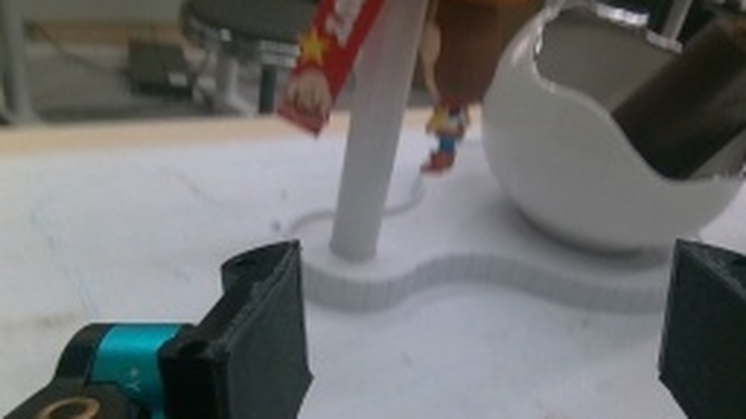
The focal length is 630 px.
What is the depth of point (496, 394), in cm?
23.9
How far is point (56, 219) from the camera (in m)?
0.266
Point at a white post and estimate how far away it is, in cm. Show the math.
Position in the image: (391, 48)
Edges: (352, 109), (401, 119)
Apparent span = √((401 − 352)² + (119 − 109)²) = 50 px
Actual span ≈ 1.9 cm
Distance = focal length × actual span / apparent span = 630 × 1.9 / 50 = 23.9 cm
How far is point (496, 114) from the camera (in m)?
0.300
